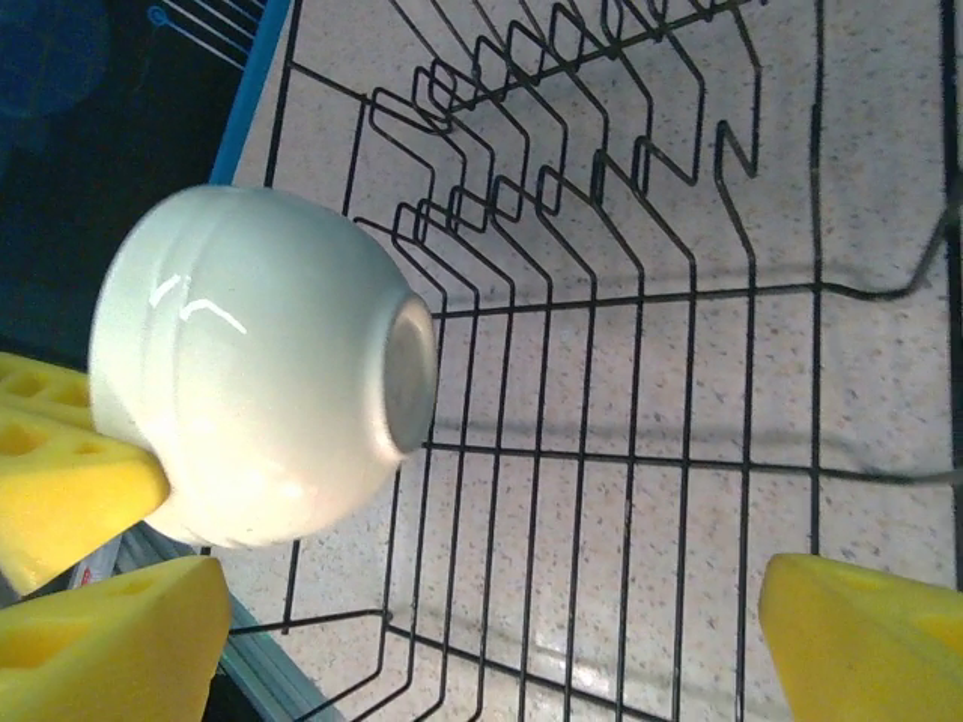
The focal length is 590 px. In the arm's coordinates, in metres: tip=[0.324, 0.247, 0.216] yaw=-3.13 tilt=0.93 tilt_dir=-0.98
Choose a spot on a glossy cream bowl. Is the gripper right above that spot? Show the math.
Glossy cream bowl: at (262, 339)
Going straight down, the gripper lands at: (775, 550)
Offset right in the image: about -0.061 m
Offset up in the image: about 0.053 m
Image right, in the arm's axes = (cos(yaw), sin(yaw)) = (cos(-3.13), sin(-3.13)) = (-1.000, -0.012)
Image up, in the arm's axes = (-sin(yaw), cos(yaw)) = (0.012, -1.000)
Move = offset right * image right + offset up * image up = -0.061 * (-1.000, -0.012) + 0.053 * (0.012, -1.000) = (0.062, -0.052) m
New position = tip + move = (0.324, 0.247) + (0.062, -0.052) = (0.386, 0.195) m
Distance to move = sqrt(0.062^2 + (-0.052)^2) = 0.081 m
Lined up (within 0.02 m)? 0.081 >= 0.02, so no
